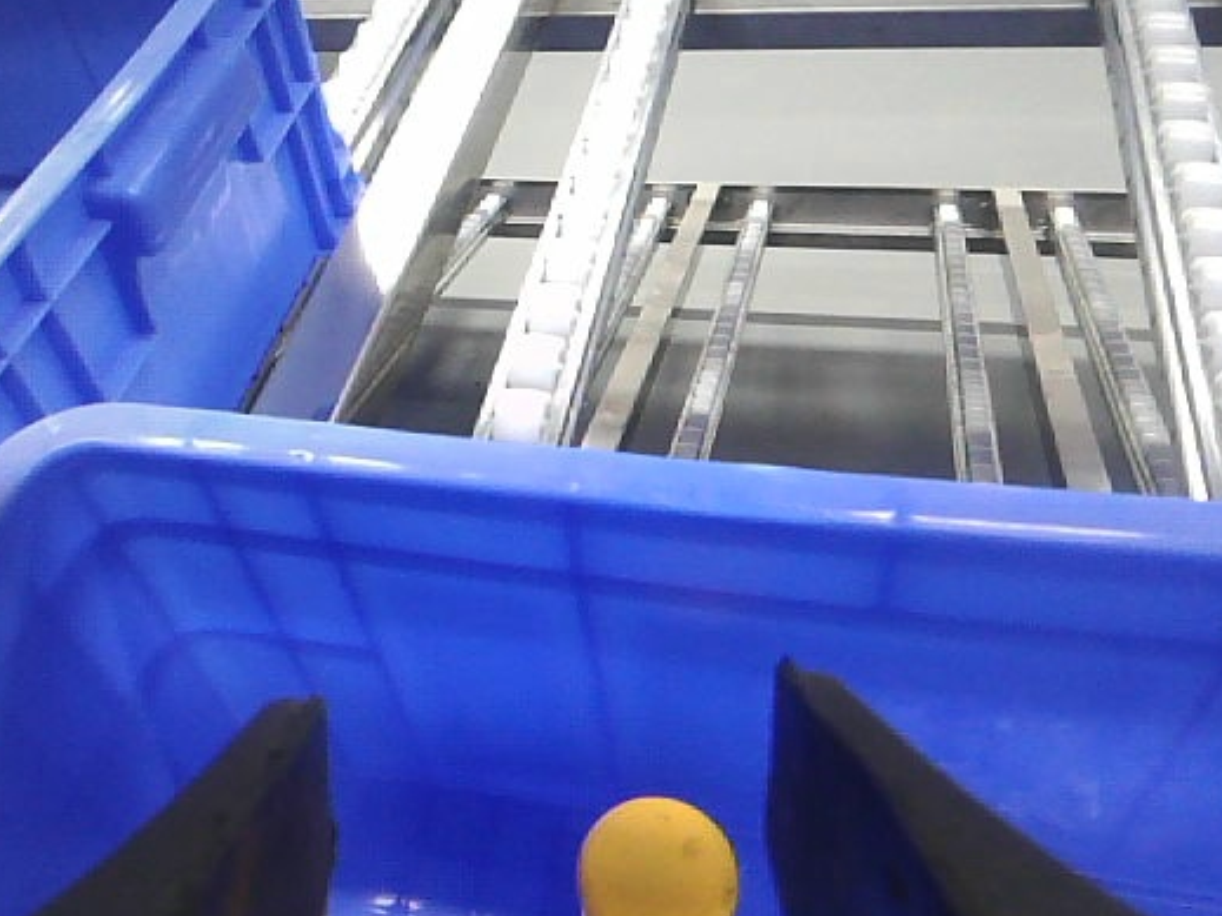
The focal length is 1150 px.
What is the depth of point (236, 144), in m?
0.466
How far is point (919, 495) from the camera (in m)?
0.234
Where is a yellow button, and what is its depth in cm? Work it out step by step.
Position in the image: (660, 881)
Endpoints: (580, 880), (738, 880)
Apparent span = 738 - 580 = 158 px
True span: about 3.7 cm
Distance = focal length * true span / apparent span = 1150 * 3.7 / 158 = 26.9 cm
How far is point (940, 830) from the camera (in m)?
0.084
